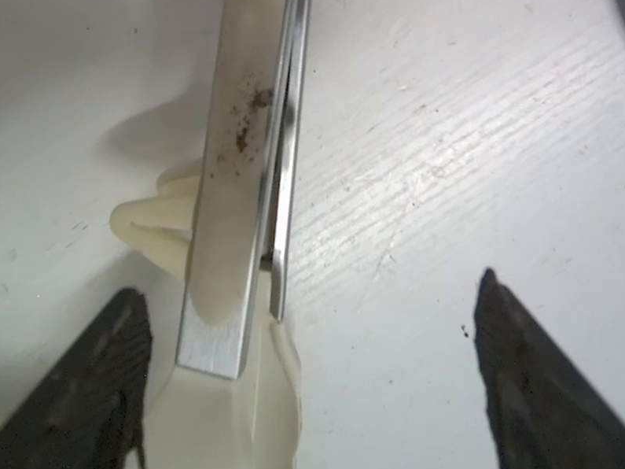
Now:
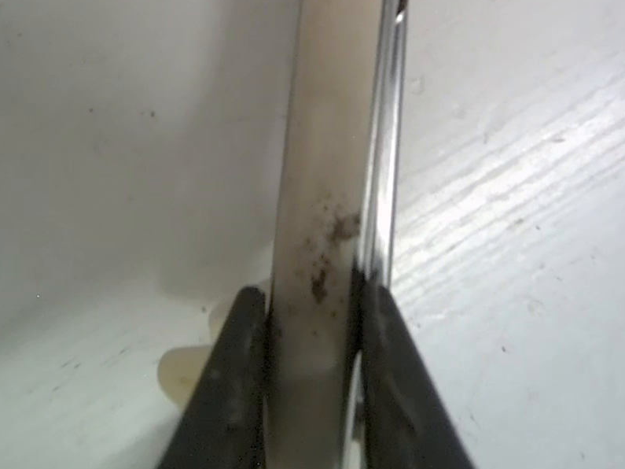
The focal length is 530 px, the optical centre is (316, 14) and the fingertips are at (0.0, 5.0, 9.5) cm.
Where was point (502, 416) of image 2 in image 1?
[413, 253]
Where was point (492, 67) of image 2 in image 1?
out of view
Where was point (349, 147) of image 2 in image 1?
[267, 40]
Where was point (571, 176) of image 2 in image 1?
[461, 71]
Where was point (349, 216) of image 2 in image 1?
[265, 90]
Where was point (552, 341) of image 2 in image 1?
[450, 197]
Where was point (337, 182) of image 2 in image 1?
[258, 65]
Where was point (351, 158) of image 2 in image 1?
[268, 48]
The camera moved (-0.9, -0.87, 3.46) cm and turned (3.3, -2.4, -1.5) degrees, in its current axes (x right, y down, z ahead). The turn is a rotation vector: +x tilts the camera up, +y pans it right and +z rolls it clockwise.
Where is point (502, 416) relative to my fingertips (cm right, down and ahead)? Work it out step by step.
Match in image 1: (413, 253)
Lens distortion: small
With the camera's turn undone = (413, 253) rotated by (-3.3, 2.4, 1.5) degrees = (432, 296)
Disparity in y = 296 - 416 = -120 px
Pixels from centre = 296 - 14 = 282 px
Depth = (focal length * move down - pixels from centre * move ahead) / disparity = (530 * (-0.87) - 282 * 3.46) / (-120) = (-461.1 - 975.72) / (-120) = -1436.82 / (-120) = 12.0 cm
Right of the camera ~ 4.2 cm
Down from the camera ~ 8.5 cm
From the fingertips = (right, down, depth) - fingertips = (4.2, 8.5, 12.0) - (0.0, 5.0, 9.5) = (4.2, 3.5, 2.5) cm
Between the fingers? no
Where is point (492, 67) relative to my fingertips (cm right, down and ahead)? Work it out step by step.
Match in image 1: out of view, so can't triangulate
Estimated depth ~ 11.8 cm
Right of the camera = (x - centre x) * depth / focal length = (492 - 316) * 11.8 / 530 = 3.9 cm
Down from the camera = (y - centre y) * depth / focal length = (67 - 14) * 11.8 / 530 = 1.2 cm
From the fingertips = (right, down, depth) - fingertips = (3.9, 1.2, 11.8) - (0.0, 5.0, 9.5) = (3.9, -3.8, 2.3) cm
Between the fingers? no
